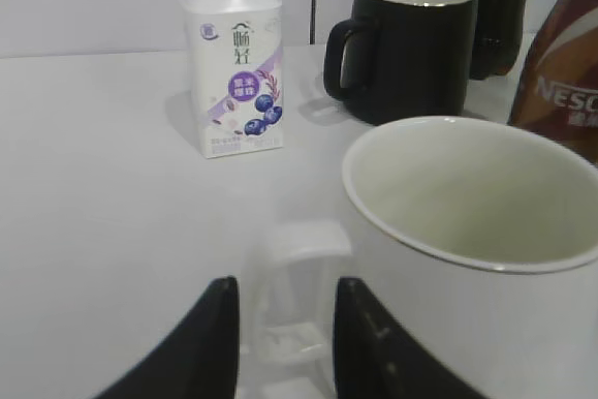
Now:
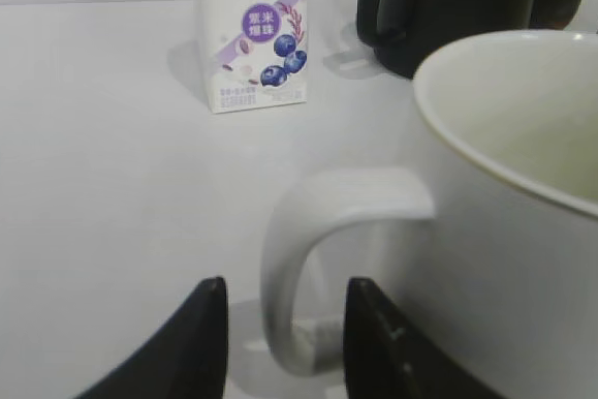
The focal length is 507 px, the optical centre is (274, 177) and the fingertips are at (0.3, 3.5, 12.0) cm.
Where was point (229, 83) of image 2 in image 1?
[218, 134]
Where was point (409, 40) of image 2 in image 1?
[369, 93]
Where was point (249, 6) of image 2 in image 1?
[234, 74]
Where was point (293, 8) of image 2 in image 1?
[270, 74]
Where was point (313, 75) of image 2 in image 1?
[289, 124]
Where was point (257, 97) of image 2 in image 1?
[242, 144]
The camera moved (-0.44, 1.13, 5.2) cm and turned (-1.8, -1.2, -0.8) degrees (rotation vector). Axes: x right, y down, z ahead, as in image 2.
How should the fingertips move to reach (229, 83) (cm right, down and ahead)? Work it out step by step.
Same point in image 1: (218, 134)
Lens distortion: small
Without the rotation = (218, 134) rotated by (1.8, 1.2, 0.8) degrees = (229, 117)
Parallax in y = 117 - 83 = 34 px
Pixels from centre = 117 - 177 = -60 px
Depth = (focal length × move down - pixels from centre × move ahead) / parallax = (507 × 1.13 - (-60) × 5.2) / 34 = (572.91 - (-312)) / 34 = 884.91 / 34 = 26.0 cm
Right of the camera = (x - centre x) × depth / focal length = (229 - 274) × 26.0 / 507 = -2.3 cm
Down from the camera = (y - centre y) × depth / focal length = (83 - 177) × 26.0 / 507 = -4.8 cm
Offset = (right, down, depth) - fingertips = (-2.3, -4.8, 26.0) - (0.3, 3.5, 12.0) = (-2.6, -8.3, 14.0) cm
If I closed now, would that point be between the fingertips? no
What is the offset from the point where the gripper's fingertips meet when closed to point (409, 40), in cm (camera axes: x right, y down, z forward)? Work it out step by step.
Same point in image 1: (369, 93)
Lens distortion: small
Without the rotation = (369, 93) rotated by (1.8, 1.2, 0.8) degrees = (382, 78)
Parallax in y = 78 - 40 = 38 px
Pixels from centre = 78 - 177 = -99 px
Depth = (focal length × move down - pixels from centre × move ahead) / parallax = (507 × 1.13 - (-99) × 5.2) / 38 = (572.91 - (-514.8)) / 38 = 1087.71 / 38 = 28.6 cm
Right of the camera = (x - centre x) × depth / focal length = (409 - 274) × 28.6 / 507 = 7.6 cm
Down from the camera = (y - centre y) × depth / focal length = (40 - 177) × 28.6 / 507 = -7.7 cm
Offset = (right, down, depth) - fingertips = (7.6, -7.7, 28.6) - (0.3, 3.5, 12.0) = (7.3, -11.2, 16.6) cm
If I closed now, would that point be between the fingertips? no
